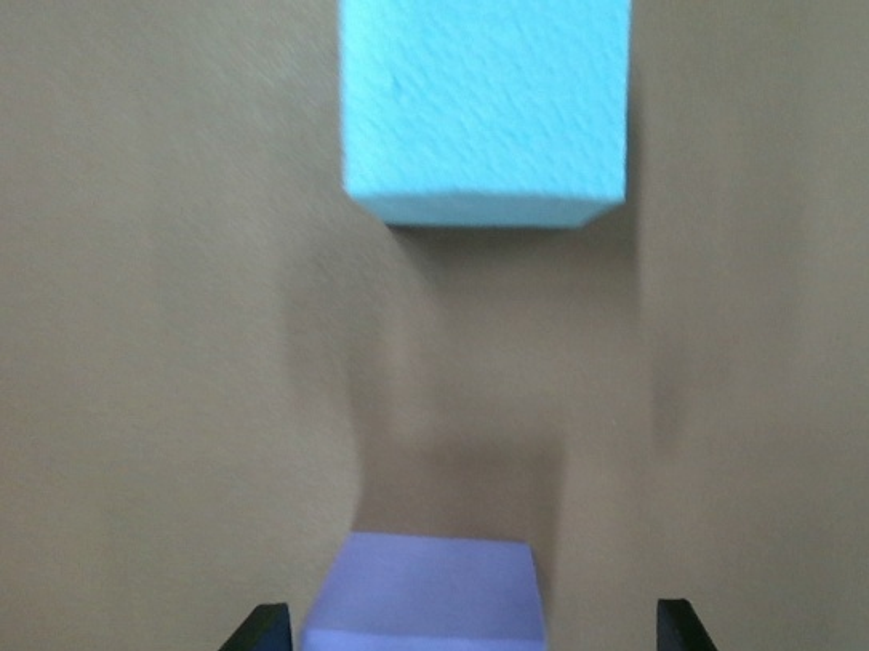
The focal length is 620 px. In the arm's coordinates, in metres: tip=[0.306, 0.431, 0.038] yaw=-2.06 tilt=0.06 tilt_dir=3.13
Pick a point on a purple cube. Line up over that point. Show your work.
Purple cube: at (420, 650)
Where the gripper would land: (475, 611)
Offset right in the picture: about -0.012 m
Offset up in the picture: about 0.005 m (measured in the arm's xy plane; from this camera angle, the point appears below the landing spot)
Picture right, in the arm's axes = (cos(yaw), sin(yaw)) = (cos(-2.06), sin(-2.06)) = (-0.470, -0.883)
Picture up, in the arm's axes = (-sin(yaw), cos(yaw)) = (0.883, -0.470)
Move = offset right * picture right + offset up * picture up = -0.012 * (-0.470, -0.883) + 0.005 * (0.883, -0.470) = (0.010, 0.008) m
New position = tip + move = (0.306, 0.431) + (0.010, 0.008) = (0.316, 0.439) m
Distance to move = sqrt(0.010^2 + 0.008^2) = 0.013 m
Lined up to begin with (within 0.02 m)? 0.013 < 0.02, so yes
